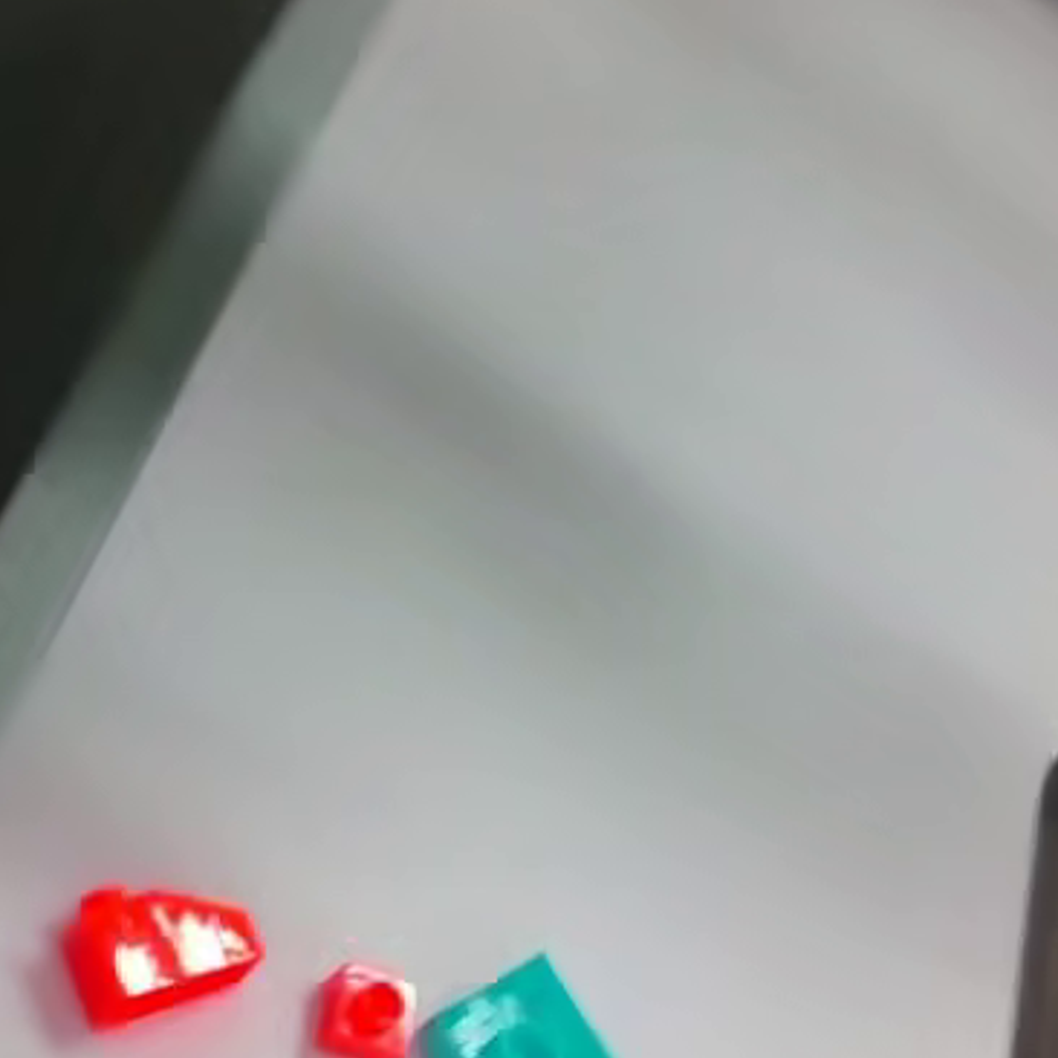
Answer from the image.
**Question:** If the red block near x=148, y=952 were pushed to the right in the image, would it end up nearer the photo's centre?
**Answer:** yes

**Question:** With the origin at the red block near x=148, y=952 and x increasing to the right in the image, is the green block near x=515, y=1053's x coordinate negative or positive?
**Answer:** positive

